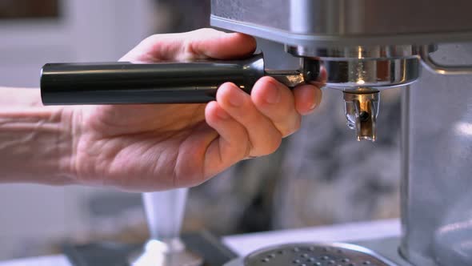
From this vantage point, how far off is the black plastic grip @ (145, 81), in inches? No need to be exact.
24 inches.
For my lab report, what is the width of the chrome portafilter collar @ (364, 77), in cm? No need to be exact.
7 centimeters.
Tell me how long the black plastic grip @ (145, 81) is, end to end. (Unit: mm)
126 millimeters.
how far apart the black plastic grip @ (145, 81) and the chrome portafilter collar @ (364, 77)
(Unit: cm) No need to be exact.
13 centimeters.
